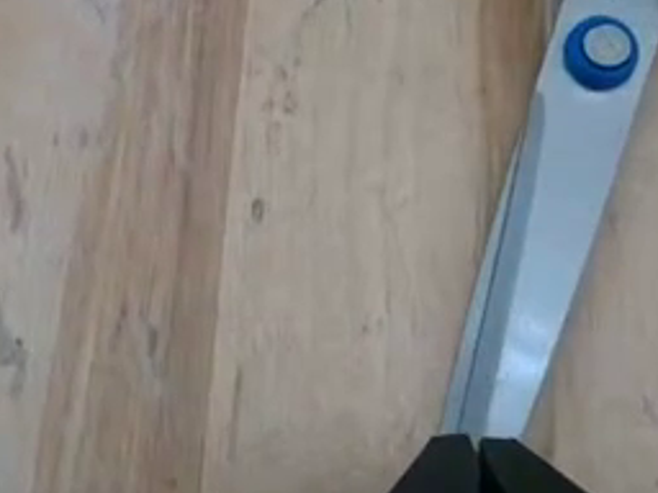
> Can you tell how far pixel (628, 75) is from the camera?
~4.5 in
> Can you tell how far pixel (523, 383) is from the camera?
~4.1 in
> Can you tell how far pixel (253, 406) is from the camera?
~4.3 in
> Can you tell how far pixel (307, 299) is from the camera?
~4.5 in
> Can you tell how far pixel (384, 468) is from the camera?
~4.2 in
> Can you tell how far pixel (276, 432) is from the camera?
~4.2 in
